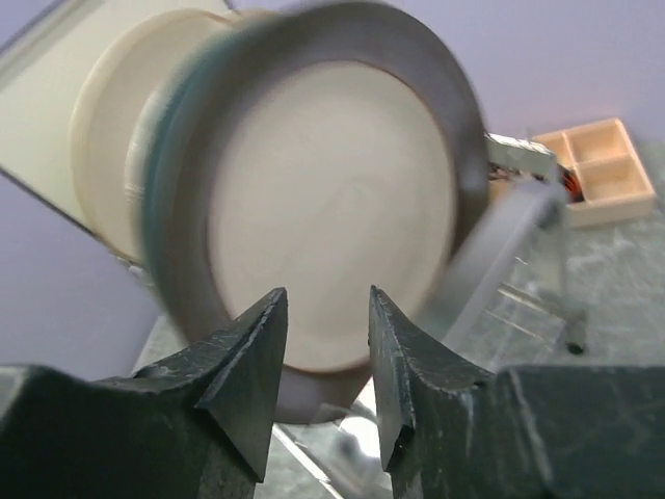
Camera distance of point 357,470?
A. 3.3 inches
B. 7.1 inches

B.

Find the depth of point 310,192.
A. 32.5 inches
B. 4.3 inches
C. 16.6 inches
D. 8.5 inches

D.

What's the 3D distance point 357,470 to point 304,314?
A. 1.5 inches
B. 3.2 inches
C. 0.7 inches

B.

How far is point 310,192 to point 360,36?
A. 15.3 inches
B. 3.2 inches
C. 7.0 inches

B.

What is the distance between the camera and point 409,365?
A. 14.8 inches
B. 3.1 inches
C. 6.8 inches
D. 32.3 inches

B.

